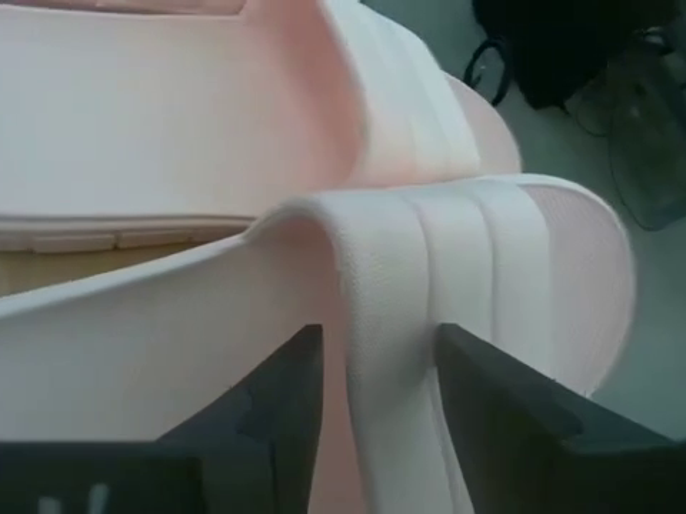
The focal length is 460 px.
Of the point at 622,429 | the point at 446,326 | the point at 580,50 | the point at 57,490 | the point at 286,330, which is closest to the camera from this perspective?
the point at 57,490

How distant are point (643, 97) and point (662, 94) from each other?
0.277ft

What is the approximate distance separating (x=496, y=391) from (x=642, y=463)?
30 millimetres

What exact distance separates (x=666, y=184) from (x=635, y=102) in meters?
0.498

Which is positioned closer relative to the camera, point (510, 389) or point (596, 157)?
point (510, 389)

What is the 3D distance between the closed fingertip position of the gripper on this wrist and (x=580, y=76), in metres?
2.254

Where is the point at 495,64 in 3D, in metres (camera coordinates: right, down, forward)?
(0.612, -0.773, 1.852)

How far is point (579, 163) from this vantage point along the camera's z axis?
2085 millimetres

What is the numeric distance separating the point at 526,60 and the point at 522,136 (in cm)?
33.0

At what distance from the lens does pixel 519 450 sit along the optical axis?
2.65 inches

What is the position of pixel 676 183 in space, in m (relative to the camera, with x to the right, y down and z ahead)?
(1.737, -0.382, 2.385)

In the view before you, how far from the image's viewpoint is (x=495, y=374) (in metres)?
0.078

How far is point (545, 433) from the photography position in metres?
0.061

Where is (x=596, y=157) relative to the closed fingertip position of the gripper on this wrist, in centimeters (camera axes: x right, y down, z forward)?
(118.0, -48.4, 204.8)

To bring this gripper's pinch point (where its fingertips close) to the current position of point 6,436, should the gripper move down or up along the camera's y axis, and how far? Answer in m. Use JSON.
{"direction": "down", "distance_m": 0.024}

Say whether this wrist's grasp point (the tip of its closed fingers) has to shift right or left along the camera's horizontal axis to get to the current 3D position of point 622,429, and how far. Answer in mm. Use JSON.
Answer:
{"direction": "right", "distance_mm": 27}

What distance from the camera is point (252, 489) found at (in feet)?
0.155

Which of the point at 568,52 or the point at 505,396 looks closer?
the point at 505,396

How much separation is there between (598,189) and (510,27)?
80.9 centimetres

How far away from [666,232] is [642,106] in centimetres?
73.8

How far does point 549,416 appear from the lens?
0.064 metres

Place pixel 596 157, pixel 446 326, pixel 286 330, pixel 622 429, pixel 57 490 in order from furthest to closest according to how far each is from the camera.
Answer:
1. pixel 596 157
2. pixel 286 330
3. pixel 446 326
4. pixel 622 429
5. pixel 57 490

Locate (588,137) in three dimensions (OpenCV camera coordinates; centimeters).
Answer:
(116.4, -56.6, 218.3)

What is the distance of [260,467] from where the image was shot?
0.050 metres

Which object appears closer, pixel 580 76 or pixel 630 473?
pixel 630 473

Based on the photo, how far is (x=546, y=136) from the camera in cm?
204.5

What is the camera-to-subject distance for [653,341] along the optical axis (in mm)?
1919
